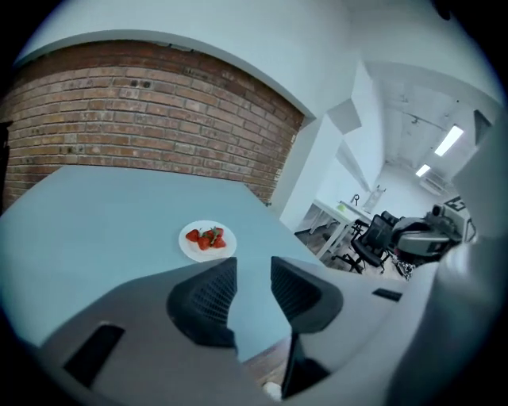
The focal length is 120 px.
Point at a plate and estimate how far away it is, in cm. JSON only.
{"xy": [208, 254], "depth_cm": 25.9}
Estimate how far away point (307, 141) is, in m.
0.81
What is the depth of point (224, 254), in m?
0.28
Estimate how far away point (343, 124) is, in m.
0.76
